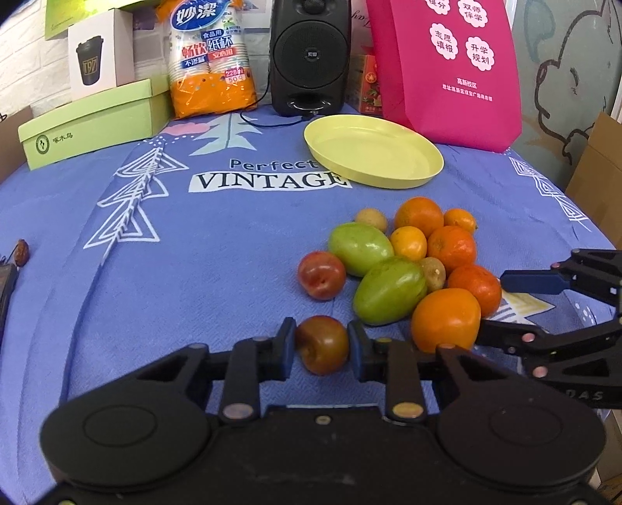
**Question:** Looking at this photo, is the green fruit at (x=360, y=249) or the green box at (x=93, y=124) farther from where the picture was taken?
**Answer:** green box

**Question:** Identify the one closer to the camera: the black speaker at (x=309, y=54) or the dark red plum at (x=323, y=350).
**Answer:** dark red plum

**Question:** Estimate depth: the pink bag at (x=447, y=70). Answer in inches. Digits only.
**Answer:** 15.0

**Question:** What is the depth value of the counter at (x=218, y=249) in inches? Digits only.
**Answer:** 8.6

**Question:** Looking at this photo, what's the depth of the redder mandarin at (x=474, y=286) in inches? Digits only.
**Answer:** 6.5

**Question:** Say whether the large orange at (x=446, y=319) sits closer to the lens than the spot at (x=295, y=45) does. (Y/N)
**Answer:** Y

